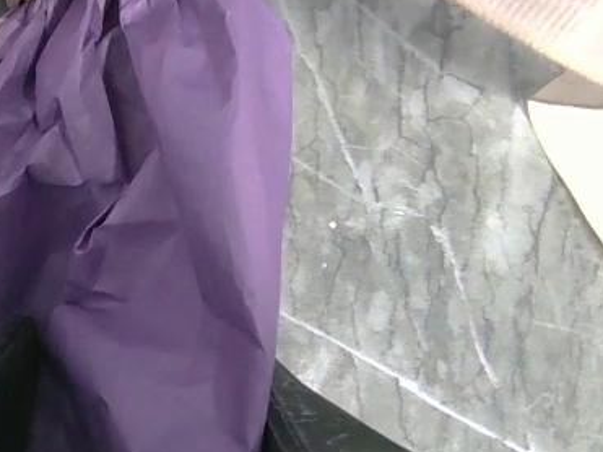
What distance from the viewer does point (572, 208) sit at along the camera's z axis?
0.21 m

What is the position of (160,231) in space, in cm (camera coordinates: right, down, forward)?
(-2.4, 0.1, 11.6)

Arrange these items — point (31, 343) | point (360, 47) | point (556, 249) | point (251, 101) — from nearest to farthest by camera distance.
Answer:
point (251, 101) → point (31, 343) → point (360, 47) → point (556, 249)

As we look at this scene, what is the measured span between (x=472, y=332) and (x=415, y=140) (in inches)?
2.08

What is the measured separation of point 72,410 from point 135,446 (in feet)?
0.07

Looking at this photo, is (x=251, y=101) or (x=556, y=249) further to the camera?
(x=556, y=249)

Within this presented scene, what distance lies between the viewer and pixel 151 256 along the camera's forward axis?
0.375 feet

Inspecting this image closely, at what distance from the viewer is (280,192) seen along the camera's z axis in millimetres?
109

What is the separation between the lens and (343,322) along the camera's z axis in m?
0.18

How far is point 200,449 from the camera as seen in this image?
96 millimetres

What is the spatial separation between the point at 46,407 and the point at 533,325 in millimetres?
136

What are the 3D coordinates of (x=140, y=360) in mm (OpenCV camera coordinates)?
(-25, 21, 105)

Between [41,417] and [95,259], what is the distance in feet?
0.10

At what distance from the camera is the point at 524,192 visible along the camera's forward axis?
0.20m

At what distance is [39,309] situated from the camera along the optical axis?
12.8cm

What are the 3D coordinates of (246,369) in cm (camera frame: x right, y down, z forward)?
(-0.8, 2.1, 10.0)

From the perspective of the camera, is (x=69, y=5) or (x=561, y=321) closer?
(x=69, y=5)

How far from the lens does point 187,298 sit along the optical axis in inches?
4.20

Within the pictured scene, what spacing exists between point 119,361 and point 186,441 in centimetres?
1.7

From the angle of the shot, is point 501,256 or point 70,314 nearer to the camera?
point 70,314

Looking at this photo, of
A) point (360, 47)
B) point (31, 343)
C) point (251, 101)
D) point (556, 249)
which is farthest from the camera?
point (556, 249)

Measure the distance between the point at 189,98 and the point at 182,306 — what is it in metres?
0.03

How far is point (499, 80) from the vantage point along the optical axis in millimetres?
201
